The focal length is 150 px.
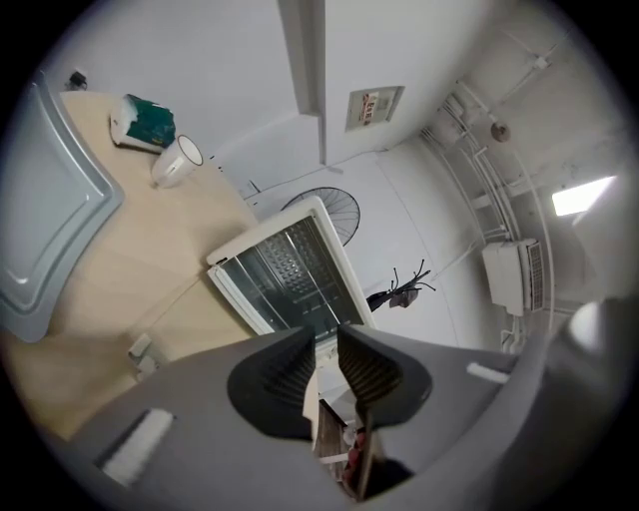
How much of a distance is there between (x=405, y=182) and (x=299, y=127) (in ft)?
4.481

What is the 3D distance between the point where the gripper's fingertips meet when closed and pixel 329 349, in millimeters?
330

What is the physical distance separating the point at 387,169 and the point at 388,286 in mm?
1404

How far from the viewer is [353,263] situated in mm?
1569

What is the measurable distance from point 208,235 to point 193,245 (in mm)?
67

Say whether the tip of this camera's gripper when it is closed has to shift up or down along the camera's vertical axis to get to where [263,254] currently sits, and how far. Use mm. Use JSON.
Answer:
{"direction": "up", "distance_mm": 55}

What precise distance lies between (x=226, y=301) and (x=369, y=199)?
166.6 centimetres

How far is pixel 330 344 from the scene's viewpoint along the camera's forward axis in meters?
0.366

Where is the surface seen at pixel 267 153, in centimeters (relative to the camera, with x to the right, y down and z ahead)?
(-46.7, -84.9, 107.8)

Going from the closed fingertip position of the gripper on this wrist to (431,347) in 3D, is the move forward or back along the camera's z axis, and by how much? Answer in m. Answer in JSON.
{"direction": "back", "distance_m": 0.054}

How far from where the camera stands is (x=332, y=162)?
1487 mm

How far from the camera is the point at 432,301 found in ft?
5.113

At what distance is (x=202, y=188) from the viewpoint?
13.69 inches

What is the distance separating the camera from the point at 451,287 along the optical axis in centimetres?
156.7

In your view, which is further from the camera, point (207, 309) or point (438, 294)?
point (438, 294)

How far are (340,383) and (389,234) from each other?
1941mm

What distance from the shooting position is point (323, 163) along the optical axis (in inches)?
59.71

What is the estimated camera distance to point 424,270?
62.16 inches

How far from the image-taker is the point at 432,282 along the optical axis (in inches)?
61.72

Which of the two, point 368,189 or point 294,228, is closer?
point 294,228

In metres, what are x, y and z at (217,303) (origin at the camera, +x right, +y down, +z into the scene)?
(-0.204, 0.096, 0.248)

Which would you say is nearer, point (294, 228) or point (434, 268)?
point (294, 228)

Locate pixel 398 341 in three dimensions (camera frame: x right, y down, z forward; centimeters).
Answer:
(3.9, 4.5, 6.7)

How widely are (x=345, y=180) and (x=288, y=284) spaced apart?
1455 millimetres

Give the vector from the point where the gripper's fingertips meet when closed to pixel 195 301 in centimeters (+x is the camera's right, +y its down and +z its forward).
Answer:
(-22.2, 2.6, 9.1)
